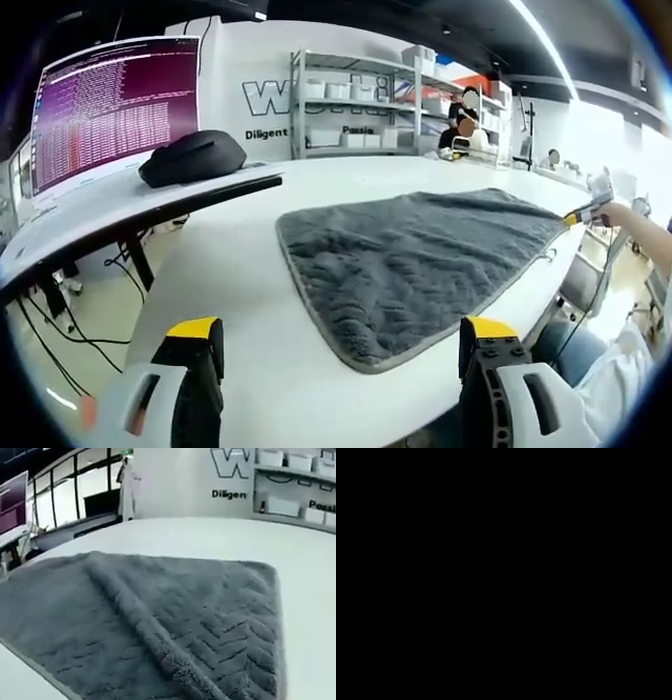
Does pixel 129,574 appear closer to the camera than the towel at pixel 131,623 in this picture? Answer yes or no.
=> No.
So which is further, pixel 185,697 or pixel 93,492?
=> Pixel 93,492 is more distant.
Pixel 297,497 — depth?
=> I'd estimate 2.19 m.
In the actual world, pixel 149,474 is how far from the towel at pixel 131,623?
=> 3.02 m
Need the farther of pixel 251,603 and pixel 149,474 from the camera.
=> Pixel 149,474 is the farther one.
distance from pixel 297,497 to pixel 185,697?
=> roughly 2.86 m
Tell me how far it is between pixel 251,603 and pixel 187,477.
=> Best guess: 2.87 m.
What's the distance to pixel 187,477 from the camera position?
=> It's roughly 2.71 m from the lens.
